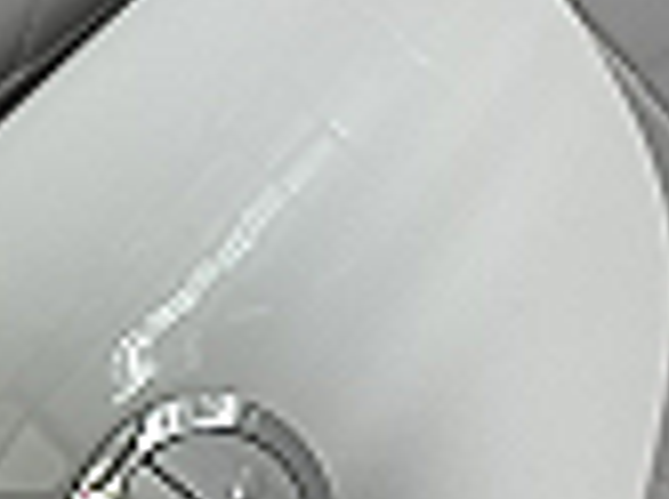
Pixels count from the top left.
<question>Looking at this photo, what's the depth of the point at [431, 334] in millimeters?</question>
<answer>~194 mm</answer>
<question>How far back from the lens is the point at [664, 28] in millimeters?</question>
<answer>~318 mm</answer>
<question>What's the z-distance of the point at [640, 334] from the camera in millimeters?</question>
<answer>~235 mm</answer>
